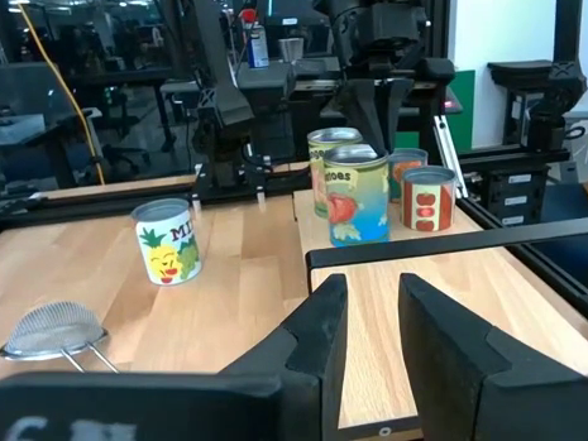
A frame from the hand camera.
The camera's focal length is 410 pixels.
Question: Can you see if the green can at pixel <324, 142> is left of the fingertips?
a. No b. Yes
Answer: b.

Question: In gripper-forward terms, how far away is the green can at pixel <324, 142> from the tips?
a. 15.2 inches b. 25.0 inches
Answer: a.

